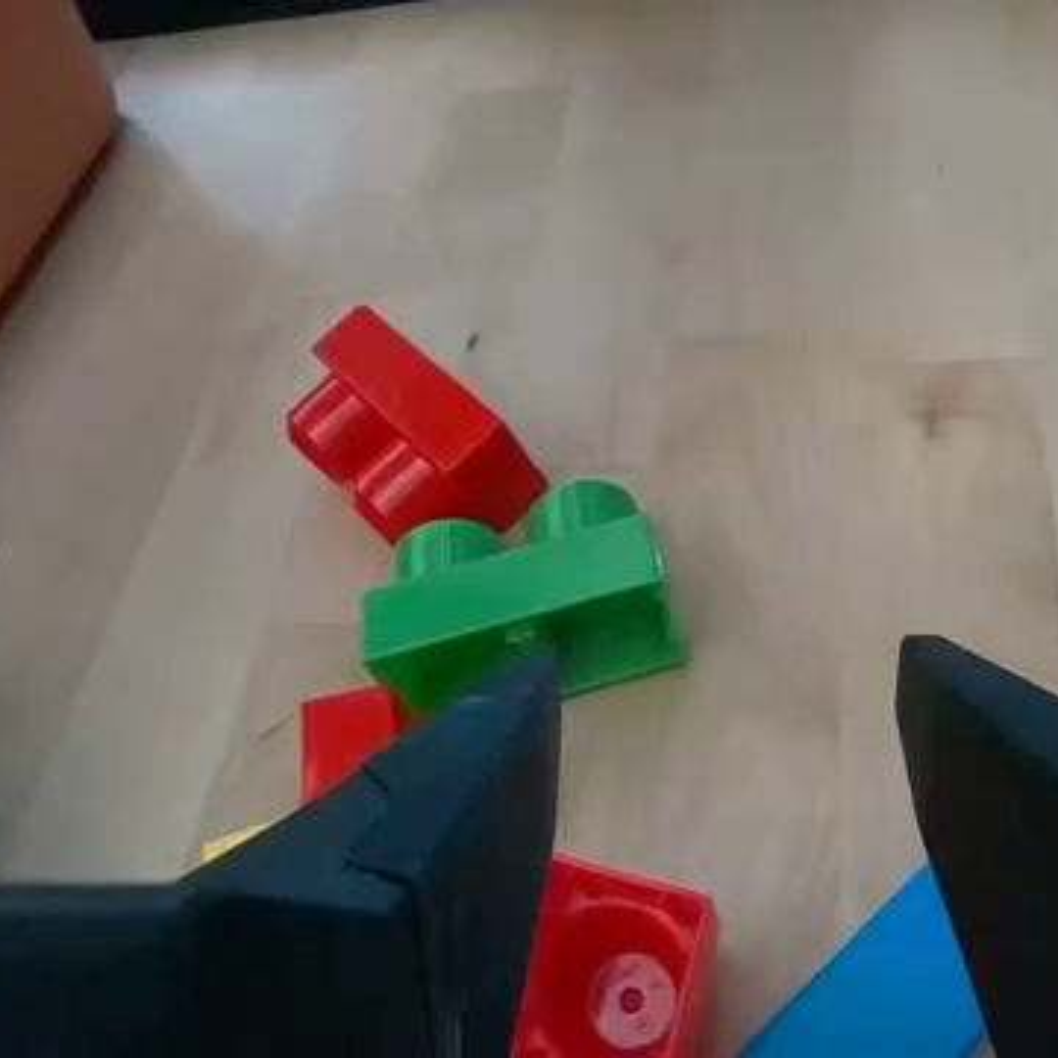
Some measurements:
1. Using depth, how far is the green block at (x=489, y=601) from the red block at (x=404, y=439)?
A string stretched from the green block at (x=489, y=601) to the red block at (x=404, y=439) would measure 2.1 inches.
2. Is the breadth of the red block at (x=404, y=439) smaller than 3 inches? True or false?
True
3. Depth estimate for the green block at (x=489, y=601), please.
Looking through the camera, the green block at (x=489, y=601) is about 7.6 inches away.
